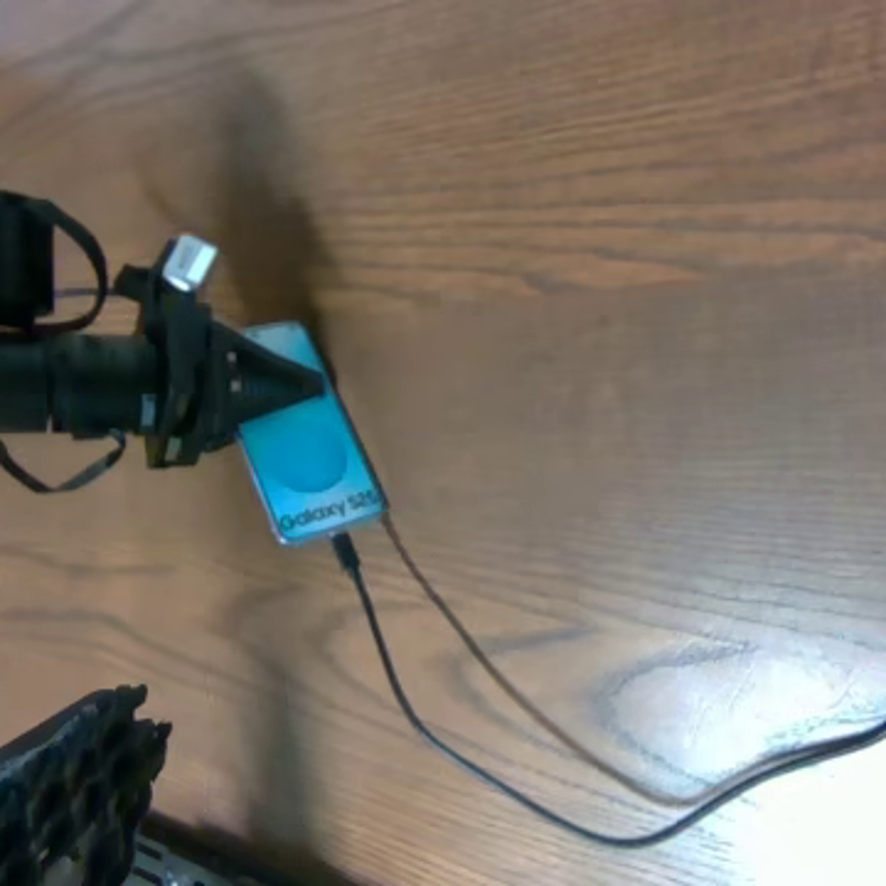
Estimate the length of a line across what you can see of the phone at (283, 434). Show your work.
Actual size ~ 6.5 cm
Edges: (245, 451), (343, 410)
Apparent size = sqrt((343 - 245)**2 + (451 - 410)**2) = 106 px
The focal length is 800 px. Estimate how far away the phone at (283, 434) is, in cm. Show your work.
Depth = focal length * actual size / apparent size = 800 * 6.5 / 106 = 49.1 cm
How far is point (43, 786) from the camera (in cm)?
7.9
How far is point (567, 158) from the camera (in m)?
0.435
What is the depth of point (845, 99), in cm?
35.9
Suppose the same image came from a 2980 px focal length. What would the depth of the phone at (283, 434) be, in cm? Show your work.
Depth = focal length * actual size / apparent size = 2980 * 6.5 / 106 = 182.7 cm
